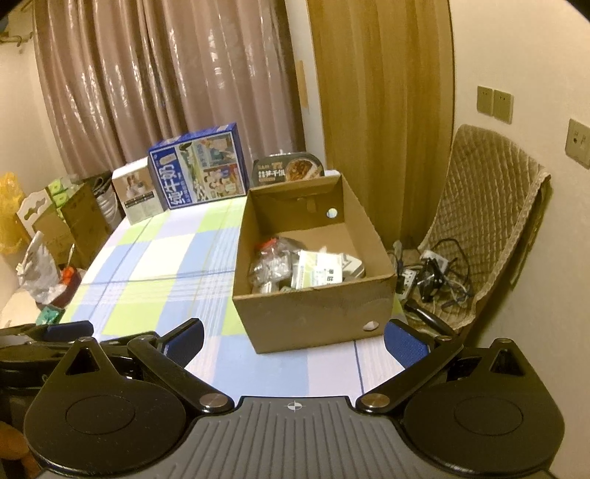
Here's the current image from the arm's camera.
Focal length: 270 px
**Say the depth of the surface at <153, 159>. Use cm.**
approximately 73.8 cm

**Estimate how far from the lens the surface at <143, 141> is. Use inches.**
approximately 59.9 in

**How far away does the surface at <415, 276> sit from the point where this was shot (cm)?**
approximately 85.4 cm

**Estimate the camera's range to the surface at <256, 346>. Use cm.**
approximately 39.7 cm

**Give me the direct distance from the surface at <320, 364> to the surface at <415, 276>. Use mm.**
approximately 601 mm

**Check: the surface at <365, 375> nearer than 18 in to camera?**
yes

